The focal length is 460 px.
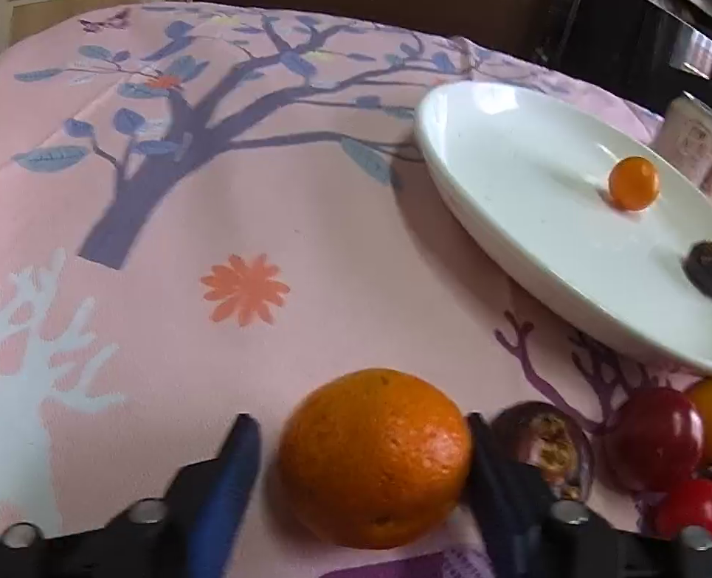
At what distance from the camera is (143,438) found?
11.7 cm

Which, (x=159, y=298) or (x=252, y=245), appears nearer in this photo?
(x=159, y=298)

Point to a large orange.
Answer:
(375, 457)

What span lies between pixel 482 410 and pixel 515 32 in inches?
42.78

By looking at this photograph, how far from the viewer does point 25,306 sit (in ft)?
0.444

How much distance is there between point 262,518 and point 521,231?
0.179 meters

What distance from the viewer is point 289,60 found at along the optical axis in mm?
322

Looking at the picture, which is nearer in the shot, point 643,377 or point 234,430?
point 234,430

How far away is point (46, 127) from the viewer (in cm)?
21.3

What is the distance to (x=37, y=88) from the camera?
24.1cm

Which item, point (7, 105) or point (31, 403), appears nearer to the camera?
point (31, 403)

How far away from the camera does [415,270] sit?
186 mm

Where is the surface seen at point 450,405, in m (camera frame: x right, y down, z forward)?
(0.022, 0.027, 0.104)

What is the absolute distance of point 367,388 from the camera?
101 mm

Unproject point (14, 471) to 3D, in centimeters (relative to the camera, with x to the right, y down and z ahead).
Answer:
(-10.1, 5.2, 9.7)

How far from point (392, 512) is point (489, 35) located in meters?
1.124

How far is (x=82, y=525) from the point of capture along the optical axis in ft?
0.310

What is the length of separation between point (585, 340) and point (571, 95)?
1.275ft
